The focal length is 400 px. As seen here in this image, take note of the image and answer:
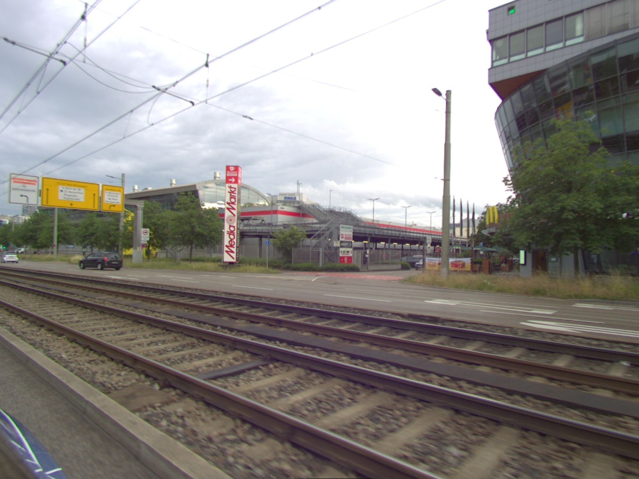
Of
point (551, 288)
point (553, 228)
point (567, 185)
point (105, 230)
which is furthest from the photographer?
point (105, 230)

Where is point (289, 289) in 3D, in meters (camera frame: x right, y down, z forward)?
(-1.30, 2.17, 17.64)

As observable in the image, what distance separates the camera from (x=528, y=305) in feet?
41.6

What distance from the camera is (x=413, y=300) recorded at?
13.8 m

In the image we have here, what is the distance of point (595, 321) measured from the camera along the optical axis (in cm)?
906

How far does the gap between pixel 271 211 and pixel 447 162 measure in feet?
183

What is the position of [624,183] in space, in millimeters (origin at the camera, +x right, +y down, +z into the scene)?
(12872, -2322, 16280)

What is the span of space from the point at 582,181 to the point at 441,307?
11.4 m

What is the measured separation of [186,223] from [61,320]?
115 feet

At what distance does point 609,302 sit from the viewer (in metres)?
14.2

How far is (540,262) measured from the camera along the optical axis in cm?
3382

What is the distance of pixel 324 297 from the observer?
1390cm

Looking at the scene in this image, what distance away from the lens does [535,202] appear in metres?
17.8

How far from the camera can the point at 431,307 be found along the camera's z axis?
11.6 m

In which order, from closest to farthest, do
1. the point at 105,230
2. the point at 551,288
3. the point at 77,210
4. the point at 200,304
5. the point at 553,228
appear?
the point at 200,304 → the point at 551,288 → the point at 553,228 → the point at 77,210 → the point at 105,230

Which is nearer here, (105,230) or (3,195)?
(3,195)

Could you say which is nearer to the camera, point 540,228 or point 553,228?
point 540,228

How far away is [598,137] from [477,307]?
1254 cm

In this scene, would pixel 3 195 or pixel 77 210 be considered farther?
pixel 77 210

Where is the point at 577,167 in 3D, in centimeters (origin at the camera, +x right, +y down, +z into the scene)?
(1133, -308, 1700)

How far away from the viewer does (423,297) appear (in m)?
14.5

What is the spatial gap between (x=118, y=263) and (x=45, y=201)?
35.5 ft

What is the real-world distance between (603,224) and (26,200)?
148 feet
